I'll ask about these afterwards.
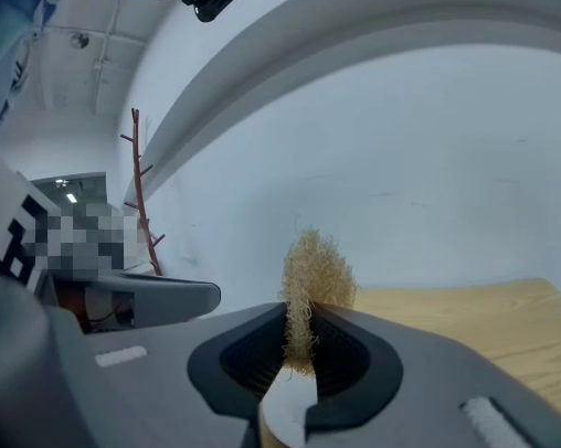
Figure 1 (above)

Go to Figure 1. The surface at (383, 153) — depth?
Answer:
30.5cm
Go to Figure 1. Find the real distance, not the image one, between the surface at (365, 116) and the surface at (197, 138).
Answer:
70.4cm
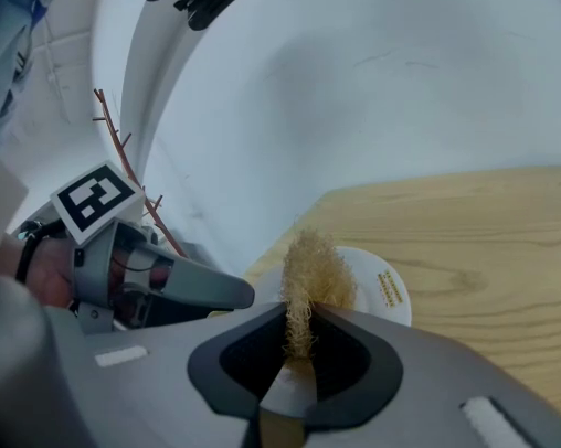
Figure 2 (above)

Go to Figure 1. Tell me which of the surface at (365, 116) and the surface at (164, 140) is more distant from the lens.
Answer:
the surface at (164, 140)
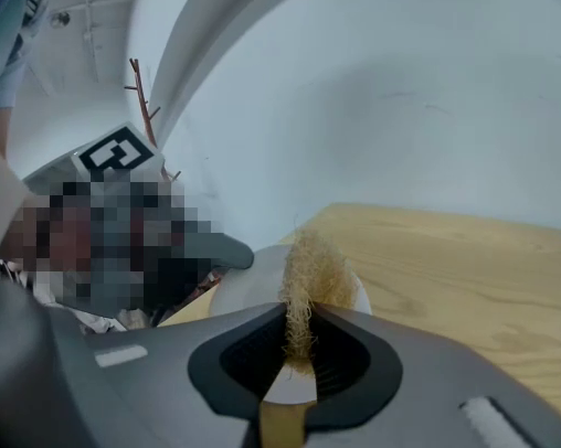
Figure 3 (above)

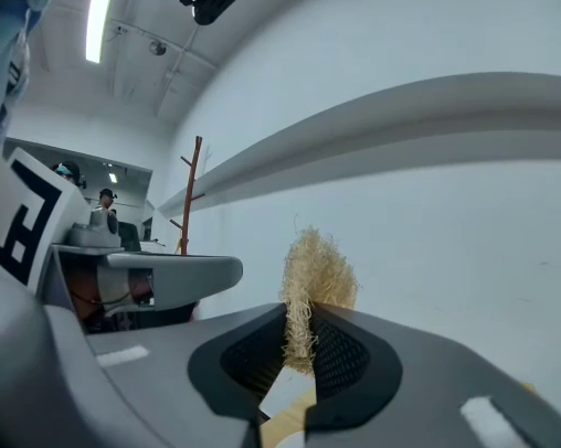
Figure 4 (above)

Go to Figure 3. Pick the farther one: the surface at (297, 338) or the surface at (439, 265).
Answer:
the surface at (439, 265)
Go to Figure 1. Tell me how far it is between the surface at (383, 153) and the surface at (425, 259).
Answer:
25.4cm
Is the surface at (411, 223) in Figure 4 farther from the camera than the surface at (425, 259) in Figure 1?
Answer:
yes
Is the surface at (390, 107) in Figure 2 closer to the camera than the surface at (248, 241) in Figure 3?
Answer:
yes
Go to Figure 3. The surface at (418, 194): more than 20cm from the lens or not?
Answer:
yes
